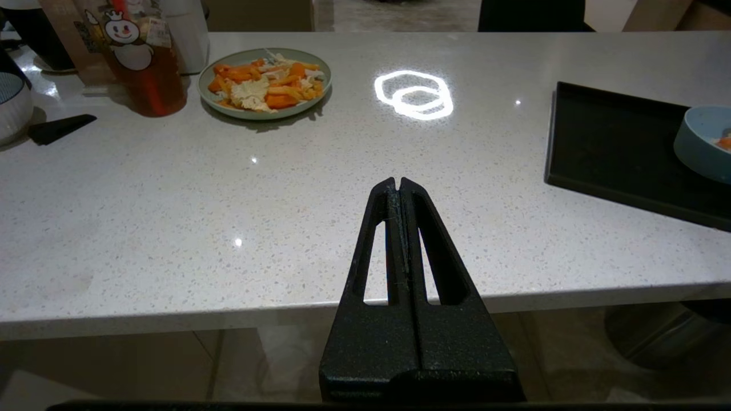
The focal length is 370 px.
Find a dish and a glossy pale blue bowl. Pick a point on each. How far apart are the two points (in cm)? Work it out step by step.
Dish: pixel (254, 90), depth ≈ 50.5 cm
Glossy pale blue bowl: pixel (706, 158), depth ≈ 45.6 cm
Offset in the image plane ≈ 58.6 cm
Depth offset = 50.5 - 45.6 = 4.9 cm
Total distance = √(offset in the image plane² + depth offset²) = √(58.6² + 4.9²) = 58.8 cm
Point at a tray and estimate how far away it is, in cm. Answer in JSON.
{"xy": [613, 161], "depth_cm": 49.9}
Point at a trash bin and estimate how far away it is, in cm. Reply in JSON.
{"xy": [663, 331], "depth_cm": 107.6}
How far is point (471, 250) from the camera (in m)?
0.40
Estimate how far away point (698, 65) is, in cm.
70.9
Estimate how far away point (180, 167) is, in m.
0.47
